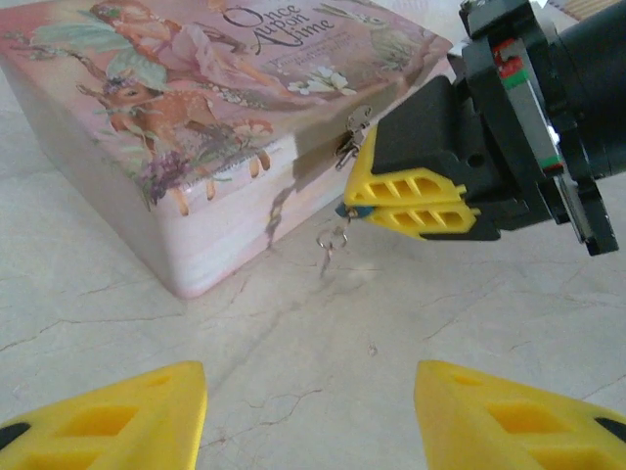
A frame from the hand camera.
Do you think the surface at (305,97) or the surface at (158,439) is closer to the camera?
surface at (158,439)
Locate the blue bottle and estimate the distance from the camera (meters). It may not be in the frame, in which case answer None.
None
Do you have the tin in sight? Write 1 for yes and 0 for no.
1
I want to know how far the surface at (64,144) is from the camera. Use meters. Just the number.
0.203
